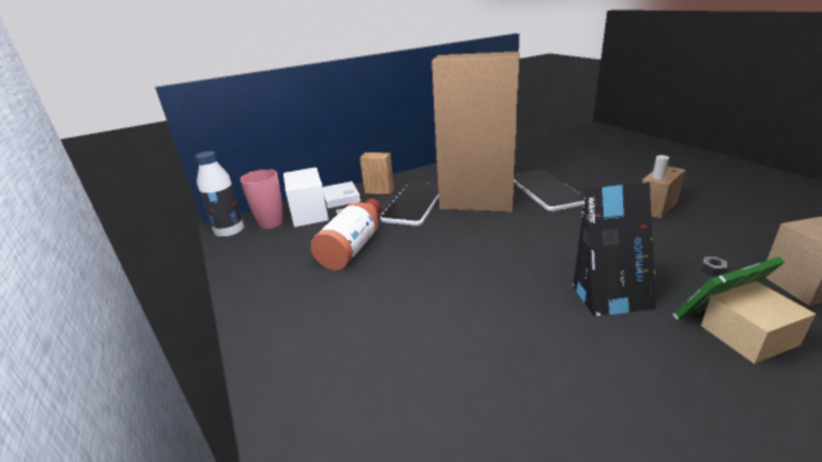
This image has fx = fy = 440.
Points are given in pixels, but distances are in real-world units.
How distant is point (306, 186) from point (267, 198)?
67 mm
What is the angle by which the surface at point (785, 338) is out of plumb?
0°
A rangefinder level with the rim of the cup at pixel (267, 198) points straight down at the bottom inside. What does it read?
89 mm
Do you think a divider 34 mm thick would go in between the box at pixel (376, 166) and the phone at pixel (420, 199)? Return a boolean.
false
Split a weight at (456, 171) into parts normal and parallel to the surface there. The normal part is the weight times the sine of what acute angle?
0°
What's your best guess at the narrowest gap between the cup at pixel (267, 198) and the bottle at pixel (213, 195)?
18 mm
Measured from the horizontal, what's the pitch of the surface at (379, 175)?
90°
